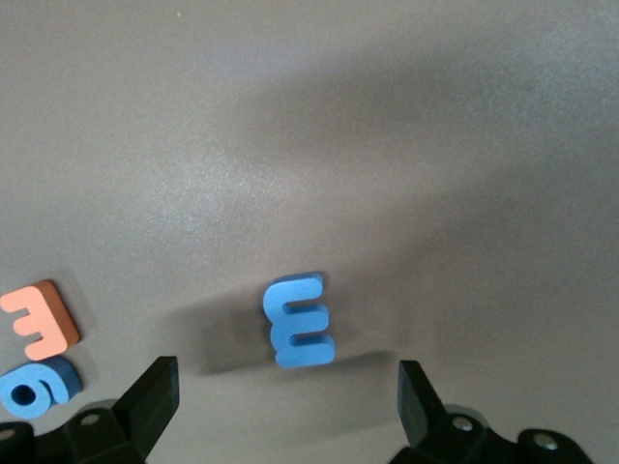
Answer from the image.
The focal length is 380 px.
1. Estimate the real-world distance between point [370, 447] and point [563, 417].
3.2 in
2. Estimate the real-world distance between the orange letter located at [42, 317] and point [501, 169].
7.6 in
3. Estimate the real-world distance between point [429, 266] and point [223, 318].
3.4 in
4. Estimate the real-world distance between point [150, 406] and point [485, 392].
5.1 in
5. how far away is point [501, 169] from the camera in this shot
5.4 in
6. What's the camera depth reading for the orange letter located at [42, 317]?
6.1 in
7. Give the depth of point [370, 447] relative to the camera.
6.5 in
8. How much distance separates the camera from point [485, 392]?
6.1 in
